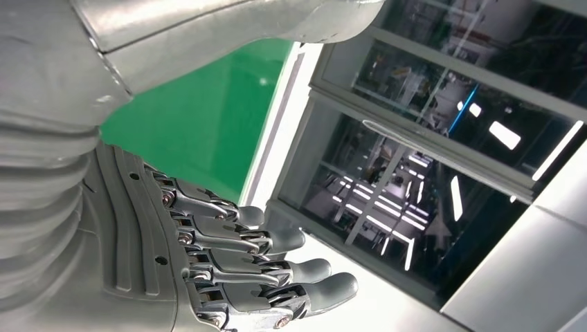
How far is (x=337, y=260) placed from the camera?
2803 mm

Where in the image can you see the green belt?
(208, 124)
